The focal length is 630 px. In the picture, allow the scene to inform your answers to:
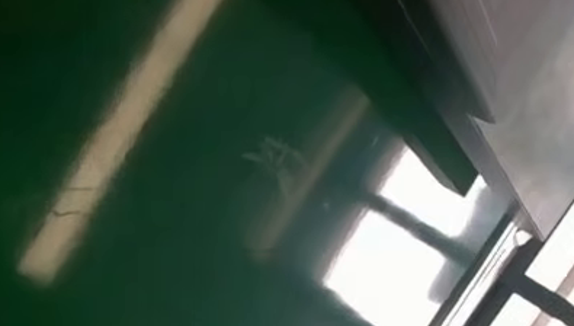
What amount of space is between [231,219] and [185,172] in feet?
0.16

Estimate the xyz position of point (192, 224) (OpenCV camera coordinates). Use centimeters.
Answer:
(-4.7, 3.1, 31.1)

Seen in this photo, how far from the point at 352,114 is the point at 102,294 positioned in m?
0.17

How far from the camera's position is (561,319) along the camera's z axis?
2023 mm

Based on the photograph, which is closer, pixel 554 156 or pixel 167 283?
pixel 167 283

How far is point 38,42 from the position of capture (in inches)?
8.59

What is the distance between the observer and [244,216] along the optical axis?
337 millimetres

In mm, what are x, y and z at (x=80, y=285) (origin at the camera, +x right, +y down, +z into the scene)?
(-93, 56, 275)

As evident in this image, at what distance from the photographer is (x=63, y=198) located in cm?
25.1

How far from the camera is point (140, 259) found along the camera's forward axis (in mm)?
295

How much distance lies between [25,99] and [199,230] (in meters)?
0.12

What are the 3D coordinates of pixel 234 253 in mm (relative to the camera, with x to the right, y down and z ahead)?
(-29, 51, 344)

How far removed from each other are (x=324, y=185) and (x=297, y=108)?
6.5 cm

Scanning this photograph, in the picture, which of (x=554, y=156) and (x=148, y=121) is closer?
(x=148, y=121)

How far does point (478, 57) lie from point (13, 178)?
8.28 inches

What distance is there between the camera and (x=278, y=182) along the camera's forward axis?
1.134ft

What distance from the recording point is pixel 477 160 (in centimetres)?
46.4

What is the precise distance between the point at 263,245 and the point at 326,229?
0.06 metres

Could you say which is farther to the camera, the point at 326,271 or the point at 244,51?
the point at 326,271

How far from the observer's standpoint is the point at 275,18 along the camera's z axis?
0.29 metres

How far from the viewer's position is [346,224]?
413 mm
